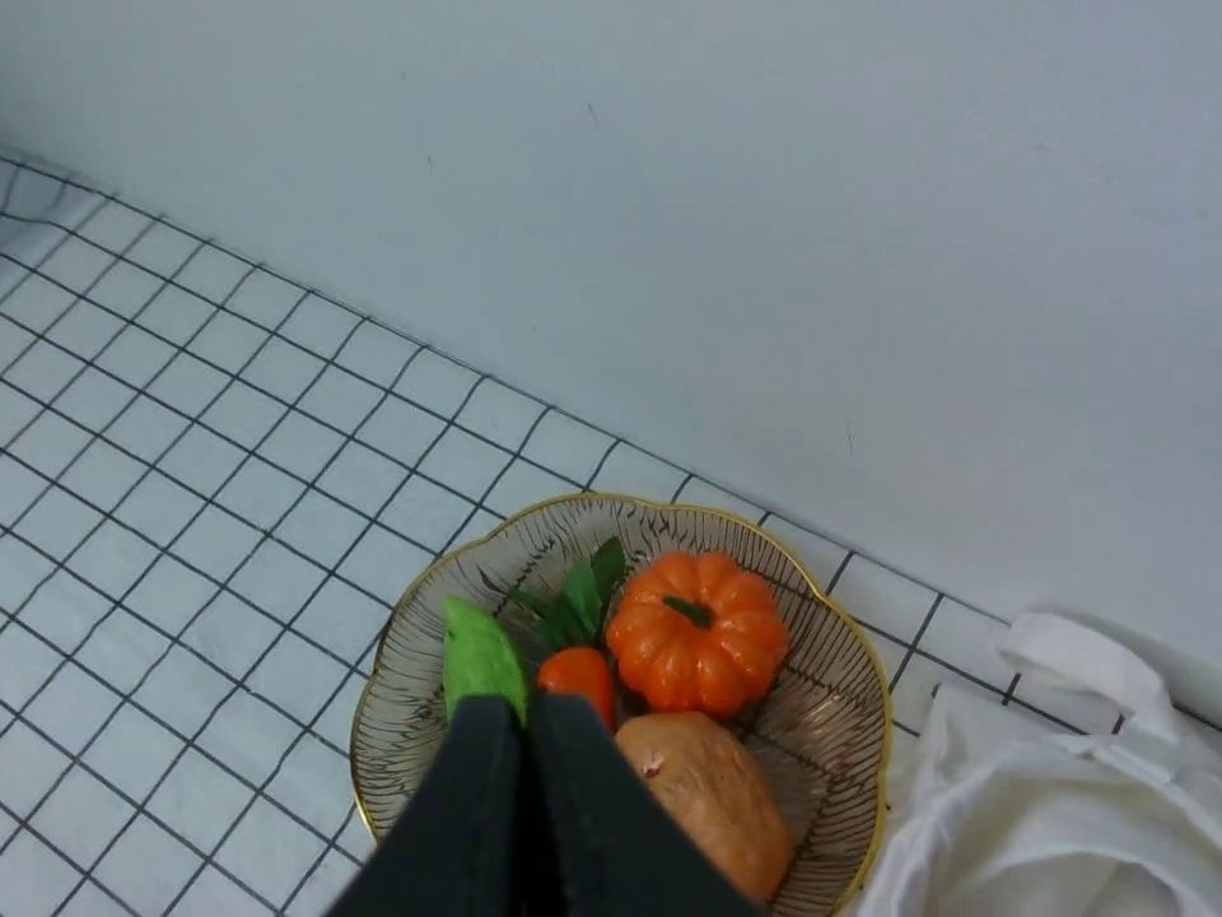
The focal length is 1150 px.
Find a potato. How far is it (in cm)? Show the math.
Location: (707, 795)
Edges: (650, 715), (785, 872)
Size in the image = sqrt((785 - 650)^2 + (872 - 715)^2) = 207 px
Real size ≈ 8.5 cm
Depth = focal length * real size / size in the image = 1150 * 8.5 / 207 = 47.2 cm
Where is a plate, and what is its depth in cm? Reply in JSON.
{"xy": [852, 662], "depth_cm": 52.6}
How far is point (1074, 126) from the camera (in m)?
0.31
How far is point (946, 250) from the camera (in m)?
0.37
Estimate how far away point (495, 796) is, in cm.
9.2
